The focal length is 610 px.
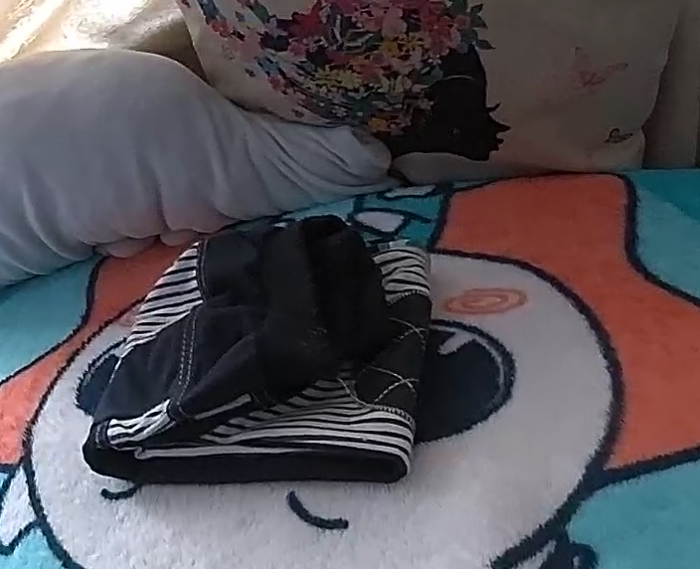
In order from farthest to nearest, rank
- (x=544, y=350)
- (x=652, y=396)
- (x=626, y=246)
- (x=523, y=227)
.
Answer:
(x=523, y=227) > (x=626, y=246) > (x=544, y=350) > (x=652, y=396)

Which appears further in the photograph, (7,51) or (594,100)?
(7,51)

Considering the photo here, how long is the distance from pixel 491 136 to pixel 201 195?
21.4 centimetres

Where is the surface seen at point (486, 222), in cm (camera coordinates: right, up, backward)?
(9.1, 4.4, -40.3)

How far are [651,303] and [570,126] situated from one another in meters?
0.152

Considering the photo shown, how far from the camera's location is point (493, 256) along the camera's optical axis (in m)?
0.370

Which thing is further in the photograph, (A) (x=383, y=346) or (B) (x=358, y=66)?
(B) (x=358, y=66)

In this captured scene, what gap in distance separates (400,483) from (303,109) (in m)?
0.284

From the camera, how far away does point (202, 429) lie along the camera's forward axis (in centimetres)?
27.5

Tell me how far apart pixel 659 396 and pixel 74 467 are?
0.305 metres

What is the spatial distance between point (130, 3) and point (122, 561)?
1.469 feet

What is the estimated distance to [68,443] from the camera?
0.317 metres

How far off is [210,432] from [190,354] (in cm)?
4.0

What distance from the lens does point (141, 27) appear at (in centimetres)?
47.2

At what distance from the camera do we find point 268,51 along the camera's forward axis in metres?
0.392

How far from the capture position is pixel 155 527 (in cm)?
25.9

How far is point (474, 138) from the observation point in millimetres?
410

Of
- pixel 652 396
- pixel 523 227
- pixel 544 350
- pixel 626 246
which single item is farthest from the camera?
pixel 523 227

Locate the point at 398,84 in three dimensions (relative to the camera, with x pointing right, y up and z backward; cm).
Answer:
(3.2, 13.2, -38.3)

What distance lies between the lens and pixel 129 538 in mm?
256

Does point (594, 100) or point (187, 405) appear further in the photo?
point (594, 100)

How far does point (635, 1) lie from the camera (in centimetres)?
32.3

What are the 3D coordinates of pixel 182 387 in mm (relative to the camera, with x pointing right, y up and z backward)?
(-79, -47, -277)
